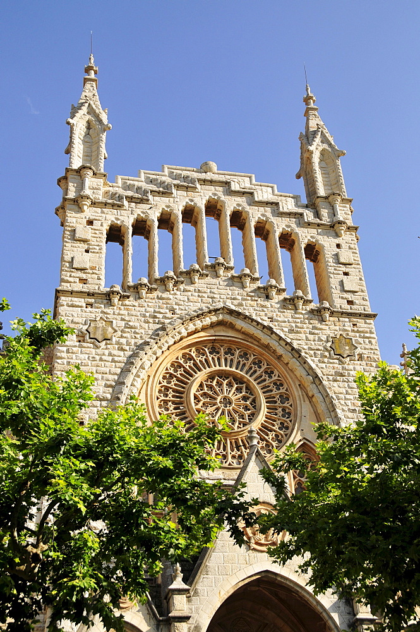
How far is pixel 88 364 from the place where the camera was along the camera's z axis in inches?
760

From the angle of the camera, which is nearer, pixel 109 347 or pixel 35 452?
pixel 35 452

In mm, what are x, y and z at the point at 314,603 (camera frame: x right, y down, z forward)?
(2202, 6065, 15648)

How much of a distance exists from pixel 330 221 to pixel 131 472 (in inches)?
564

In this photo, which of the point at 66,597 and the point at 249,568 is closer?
the point at 66,597

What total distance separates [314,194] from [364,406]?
12.9 m

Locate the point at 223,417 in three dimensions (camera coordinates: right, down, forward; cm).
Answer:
(26, 188, 1377)

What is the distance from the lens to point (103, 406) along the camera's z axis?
1855cm

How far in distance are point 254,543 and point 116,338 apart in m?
6.81

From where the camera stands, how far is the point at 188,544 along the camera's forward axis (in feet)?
41.2

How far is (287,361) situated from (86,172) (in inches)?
337

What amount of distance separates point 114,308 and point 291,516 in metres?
9.30

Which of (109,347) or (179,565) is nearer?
(179,565)

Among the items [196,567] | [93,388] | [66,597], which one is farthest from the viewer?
[93,388]

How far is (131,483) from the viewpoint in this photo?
12.4 m

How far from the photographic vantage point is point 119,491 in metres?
12.6

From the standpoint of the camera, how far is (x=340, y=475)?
45.3 feet

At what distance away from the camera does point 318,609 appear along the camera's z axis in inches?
615

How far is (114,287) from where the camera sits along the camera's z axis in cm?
2070

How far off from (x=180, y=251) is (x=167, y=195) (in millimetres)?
2192

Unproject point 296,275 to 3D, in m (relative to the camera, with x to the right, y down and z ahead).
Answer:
(2.74, -1.29, 23.44)

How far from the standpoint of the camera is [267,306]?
21719mm

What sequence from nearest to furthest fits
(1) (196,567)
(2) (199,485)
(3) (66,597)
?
1. (3) (66,597)
2. (2) (199,485)
3. (1) (196,567)
